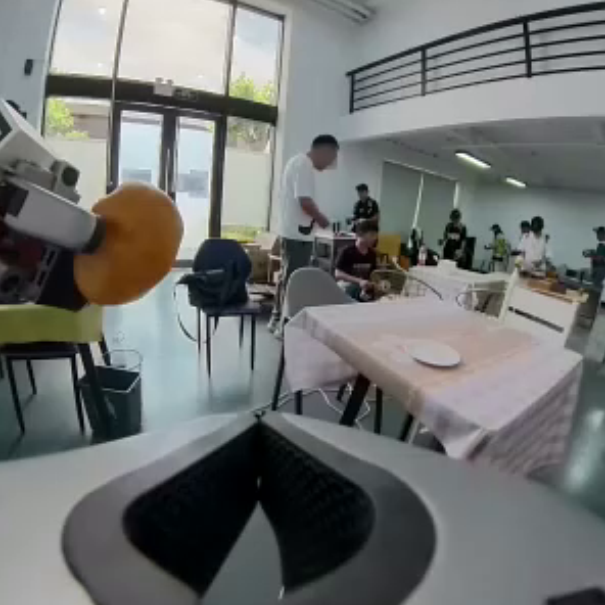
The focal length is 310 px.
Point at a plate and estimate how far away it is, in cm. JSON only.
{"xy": [434, 356], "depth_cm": 73.8}
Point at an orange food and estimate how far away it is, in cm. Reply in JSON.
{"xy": [129, 240], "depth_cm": 18.3}
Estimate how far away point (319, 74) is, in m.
4.694
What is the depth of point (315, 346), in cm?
114.4
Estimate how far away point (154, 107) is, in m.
3.958
